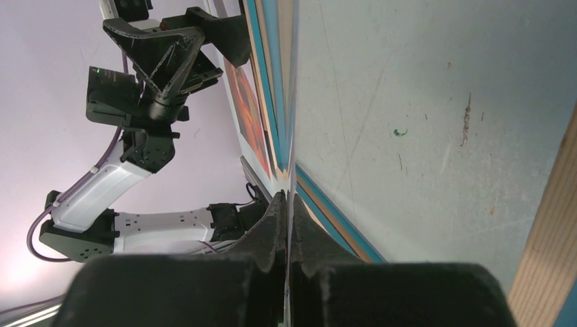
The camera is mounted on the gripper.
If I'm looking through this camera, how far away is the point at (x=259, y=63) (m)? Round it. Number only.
0.35
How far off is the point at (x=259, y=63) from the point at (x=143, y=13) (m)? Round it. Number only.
0.16
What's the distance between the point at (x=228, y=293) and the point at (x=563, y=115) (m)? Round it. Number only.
0.11
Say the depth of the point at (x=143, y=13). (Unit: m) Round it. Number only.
0.36
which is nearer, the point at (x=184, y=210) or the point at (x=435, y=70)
point at (x=435, y=70)
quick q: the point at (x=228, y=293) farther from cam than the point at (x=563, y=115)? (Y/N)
N
